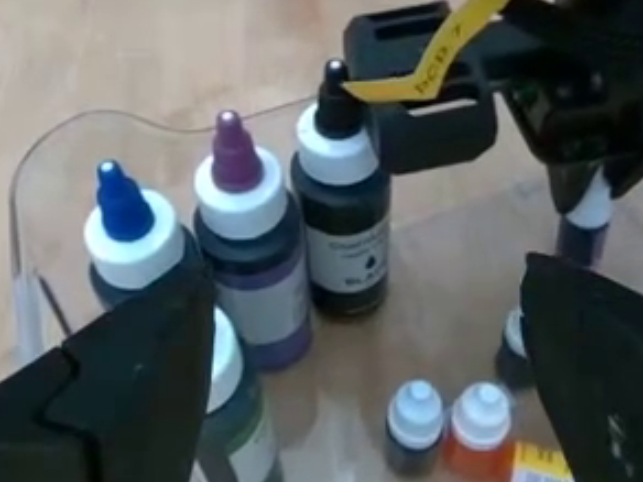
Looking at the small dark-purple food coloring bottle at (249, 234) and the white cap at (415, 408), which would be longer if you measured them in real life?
The small dark-purple food coloring bottle
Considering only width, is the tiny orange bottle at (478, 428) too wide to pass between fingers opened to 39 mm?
No
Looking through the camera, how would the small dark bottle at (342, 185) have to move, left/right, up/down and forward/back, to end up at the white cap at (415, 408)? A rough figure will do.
Right by 23 mm, down by 70 mm and back by 8 mm
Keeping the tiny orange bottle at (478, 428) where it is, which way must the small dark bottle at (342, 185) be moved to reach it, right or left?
Right
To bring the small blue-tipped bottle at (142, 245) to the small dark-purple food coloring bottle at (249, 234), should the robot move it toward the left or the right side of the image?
Right
